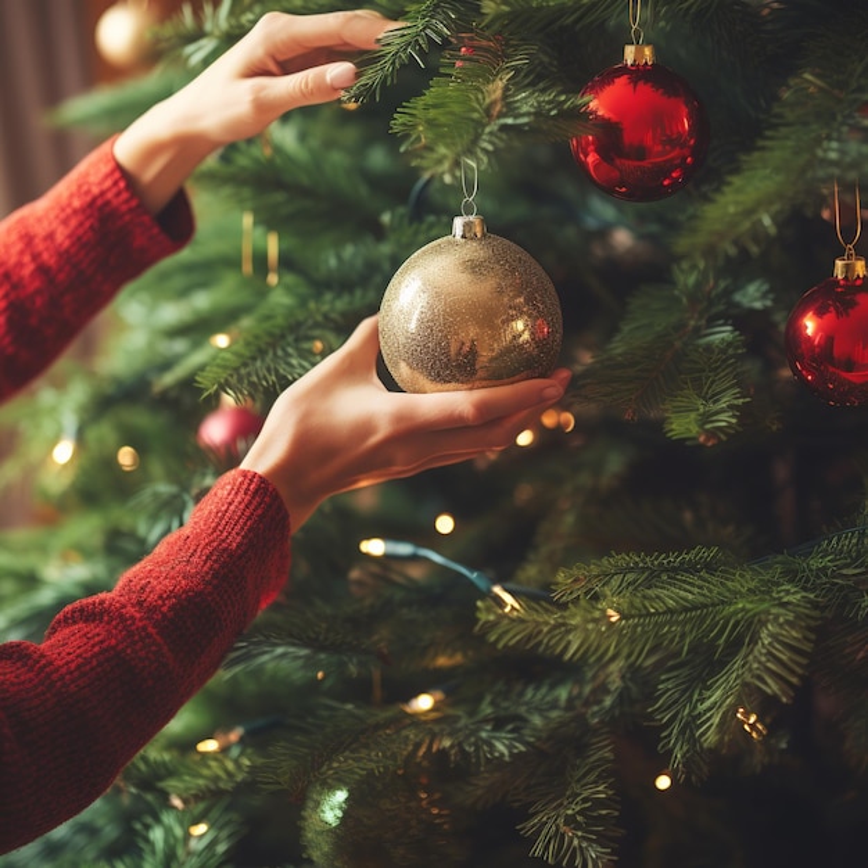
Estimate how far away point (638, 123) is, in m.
0.509
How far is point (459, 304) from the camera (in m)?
0.492
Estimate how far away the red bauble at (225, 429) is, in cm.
82.0
